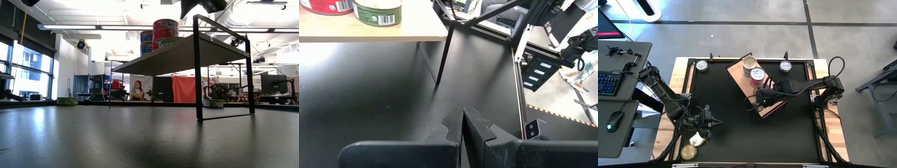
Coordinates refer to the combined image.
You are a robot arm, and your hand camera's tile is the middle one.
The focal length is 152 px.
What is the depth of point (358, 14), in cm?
26.0
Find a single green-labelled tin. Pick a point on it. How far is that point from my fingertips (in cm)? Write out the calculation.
Where the fingertips would meet: at (463, 112), depth ≈ 11.0 cm
Single green-labelled tin: at (377, 11), depth ≈ 25.4 cm
Ahead = object depth − fingertip depth = 25.4 − 11.0 = 14.4 cm
Right of the fingertips ≈ -13.2 cm
Down from the fingertips ≈ -14.5 cm
Distance = √(ahead² + right² + down²) = √(14.4² + (-13.2)² + (-14.5)²) = 24.3 cm
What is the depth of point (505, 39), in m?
0.658
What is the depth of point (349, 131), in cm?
28.1
